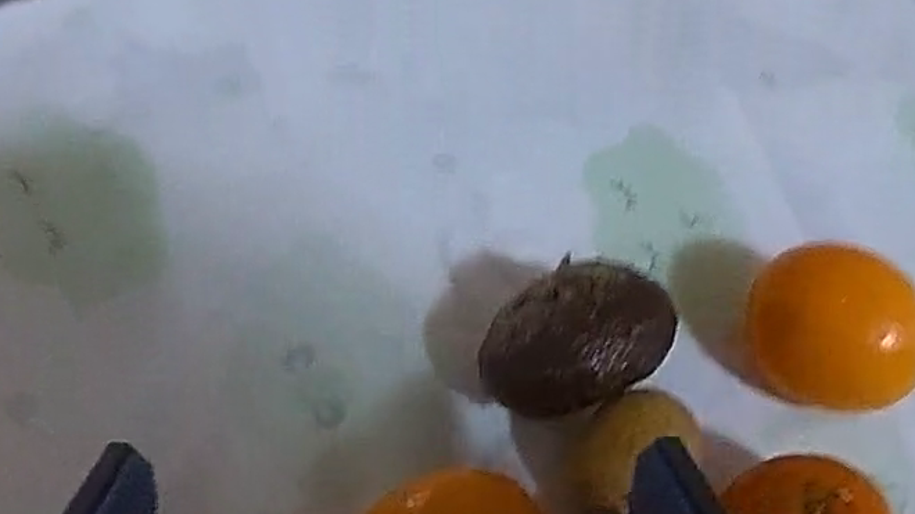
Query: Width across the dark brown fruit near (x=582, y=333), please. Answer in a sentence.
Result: The dark brown fruit near (x=582, y=333) is roughly 2.7 centimeters across.
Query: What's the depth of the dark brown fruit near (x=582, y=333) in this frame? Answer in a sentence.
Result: The z-distance from the camera to the dark brown fruit near (x=582, y=333) is 15.3 centimeters.
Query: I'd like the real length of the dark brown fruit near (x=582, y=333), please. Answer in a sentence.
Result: In the real world, the longest dimension of the dark brown fruit near (x=582, y=333) is about 3.9 centimeters.
